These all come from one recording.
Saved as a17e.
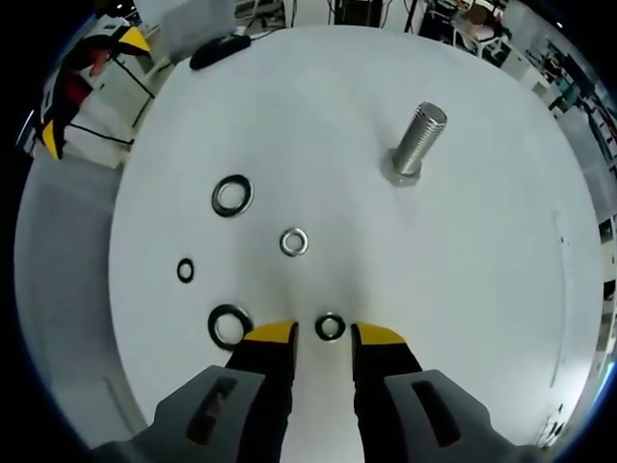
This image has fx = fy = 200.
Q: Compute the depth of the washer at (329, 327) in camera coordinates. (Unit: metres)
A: 0.121 m
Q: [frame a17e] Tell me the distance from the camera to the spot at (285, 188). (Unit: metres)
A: 0.144 m
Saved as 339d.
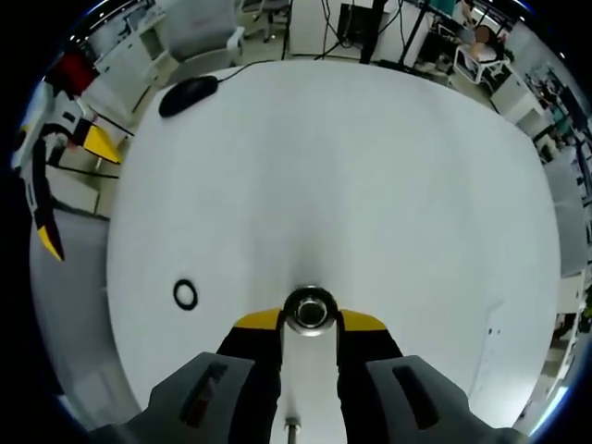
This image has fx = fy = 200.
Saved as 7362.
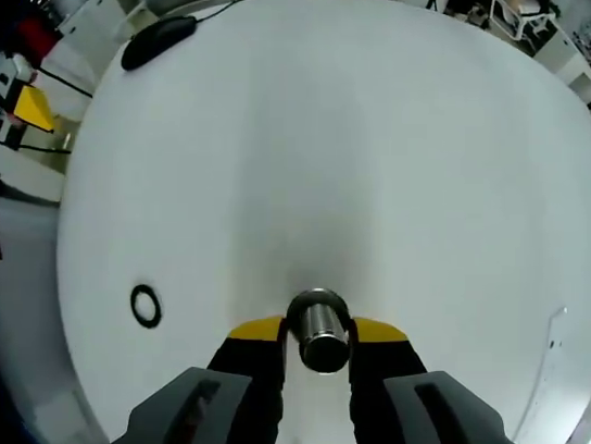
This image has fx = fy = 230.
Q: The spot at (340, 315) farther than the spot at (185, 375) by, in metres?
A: 0.068 m
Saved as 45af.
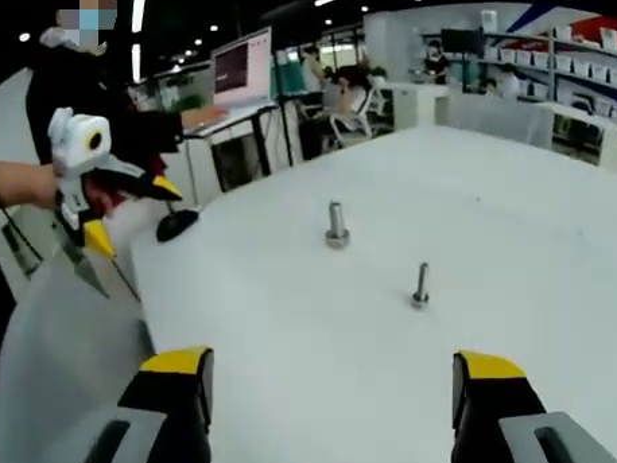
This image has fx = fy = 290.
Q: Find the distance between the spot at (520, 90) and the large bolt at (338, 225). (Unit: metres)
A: 4.743 m
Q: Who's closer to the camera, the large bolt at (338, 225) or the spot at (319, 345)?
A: the spot at (319, 345)
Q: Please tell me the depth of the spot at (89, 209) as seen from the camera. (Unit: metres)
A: 0.253 m
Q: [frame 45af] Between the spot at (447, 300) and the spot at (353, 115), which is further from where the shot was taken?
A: the spot at (353, 115)
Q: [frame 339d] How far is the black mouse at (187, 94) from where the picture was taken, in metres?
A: 0.211 m
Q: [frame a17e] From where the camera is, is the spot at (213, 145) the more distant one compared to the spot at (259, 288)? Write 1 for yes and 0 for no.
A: 1
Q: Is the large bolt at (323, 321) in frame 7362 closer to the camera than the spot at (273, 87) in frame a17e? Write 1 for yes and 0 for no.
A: 1
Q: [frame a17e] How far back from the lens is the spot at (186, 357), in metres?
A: 0.115 m
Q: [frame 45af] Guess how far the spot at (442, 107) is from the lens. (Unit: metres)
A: 3.085 m
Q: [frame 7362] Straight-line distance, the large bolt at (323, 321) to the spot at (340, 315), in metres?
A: 0.035 m
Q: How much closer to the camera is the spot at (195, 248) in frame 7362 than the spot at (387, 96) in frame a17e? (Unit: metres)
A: 0.024 m
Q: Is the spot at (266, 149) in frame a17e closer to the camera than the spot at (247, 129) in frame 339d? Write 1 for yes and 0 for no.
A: 1
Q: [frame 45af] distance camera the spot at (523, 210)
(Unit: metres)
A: 0.429 m
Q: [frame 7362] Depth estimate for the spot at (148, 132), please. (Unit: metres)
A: 0.166 m
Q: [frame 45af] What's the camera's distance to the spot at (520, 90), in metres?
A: 3.126 m
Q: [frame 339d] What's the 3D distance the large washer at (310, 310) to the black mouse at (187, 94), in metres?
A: 0.327 m
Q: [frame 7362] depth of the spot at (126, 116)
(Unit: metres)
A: 0.173 m
